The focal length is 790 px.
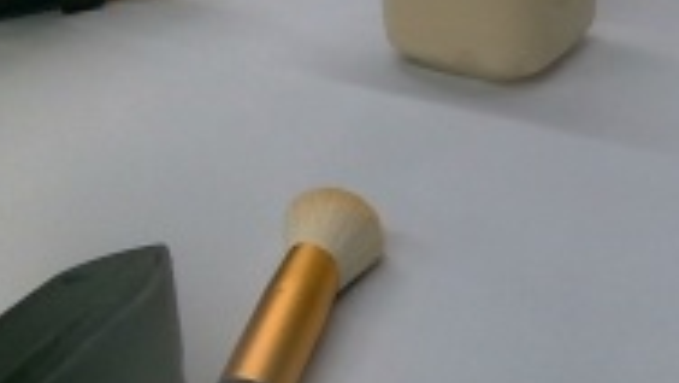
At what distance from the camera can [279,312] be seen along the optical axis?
20.2cm

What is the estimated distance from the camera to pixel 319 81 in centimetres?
35.7

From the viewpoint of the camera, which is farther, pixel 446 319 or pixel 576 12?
pixel 576 12

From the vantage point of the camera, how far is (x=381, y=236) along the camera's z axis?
0.776ft

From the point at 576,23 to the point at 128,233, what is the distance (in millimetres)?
207

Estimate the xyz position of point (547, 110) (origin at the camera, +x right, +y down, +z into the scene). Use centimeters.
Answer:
(8.5, -3.3, 31.4)

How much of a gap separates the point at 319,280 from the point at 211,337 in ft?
0.119

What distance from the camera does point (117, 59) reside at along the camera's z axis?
0.402m

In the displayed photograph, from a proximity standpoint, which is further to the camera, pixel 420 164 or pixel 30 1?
pixel 30 1

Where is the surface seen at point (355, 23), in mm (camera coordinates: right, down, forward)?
(10, -86, 412)

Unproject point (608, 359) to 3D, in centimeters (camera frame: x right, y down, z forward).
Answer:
(7.0, 4.4, 19.5)

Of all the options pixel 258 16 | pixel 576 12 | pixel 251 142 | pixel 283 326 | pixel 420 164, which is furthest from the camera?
pixel 258 16

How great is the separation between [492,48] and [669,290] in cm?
14.6

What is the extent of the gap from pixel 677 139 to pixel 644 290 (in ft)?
0.304

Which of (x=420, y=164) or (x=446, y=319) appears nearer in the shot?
(x=446, y=319)

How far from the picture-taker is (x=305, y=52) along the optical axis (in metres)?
0.388

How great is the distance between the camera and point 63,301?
3.10 inches

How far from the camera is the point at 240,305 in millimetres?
235

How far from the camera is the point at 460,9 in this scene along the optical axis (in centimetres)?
32.4

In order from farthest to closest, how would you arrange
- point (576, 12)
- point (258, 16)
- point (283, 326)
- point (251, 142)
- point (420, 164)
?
1. point (258, 16)
2. point (576, 12)
3. point (251, 142)
4. point (420, 164)
5. point (283, 326)

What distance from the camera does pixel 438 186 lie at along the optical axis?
275mm

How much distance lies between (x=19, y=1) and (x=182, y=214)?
242 millimetres

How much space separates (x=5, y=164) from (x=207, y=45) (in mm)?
121
